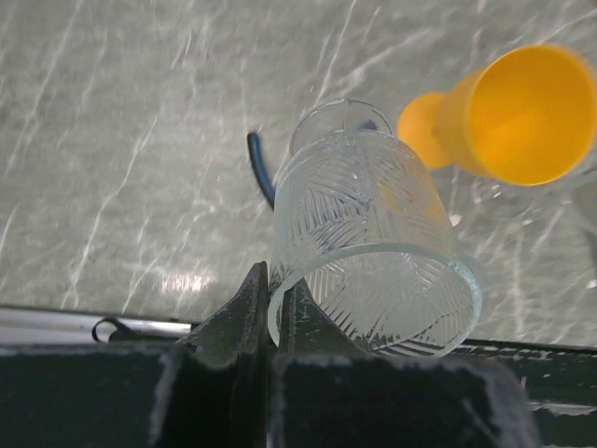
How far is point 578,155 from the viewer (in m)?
0.25

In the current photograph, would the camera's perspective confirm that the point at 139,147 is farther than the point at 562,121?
Yes

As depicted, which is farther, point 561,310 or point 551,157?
point 561,310

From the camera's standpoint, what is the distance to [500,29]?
39.2 cm

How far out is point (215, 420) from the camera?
50 millimetres

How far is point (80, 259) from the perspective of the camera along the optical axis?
16.10 inches

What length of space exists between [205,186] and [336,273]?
27.2cm

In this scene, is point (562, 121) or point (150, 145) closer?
point (562, 121)

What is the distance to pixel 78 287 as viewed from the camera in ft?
1.36

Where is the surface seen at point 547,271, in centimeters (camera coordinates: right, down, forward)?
(27.0, 5.1, 43.3)

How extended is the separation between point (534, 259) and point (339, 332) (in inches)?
16.66

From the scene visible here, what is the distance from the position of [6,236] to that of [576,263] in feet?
1.97

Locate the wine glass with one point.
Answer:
(361, 243)

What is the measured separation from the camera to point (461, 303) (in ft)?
0.42

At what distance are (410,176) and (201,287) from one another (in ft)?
1.07

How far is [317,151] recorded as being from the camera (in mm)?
149

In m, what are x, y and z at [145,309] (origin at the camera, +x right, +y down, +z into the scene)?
(-0.161, 0.090, 0.421)

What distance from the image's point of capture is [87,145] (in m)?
0.39
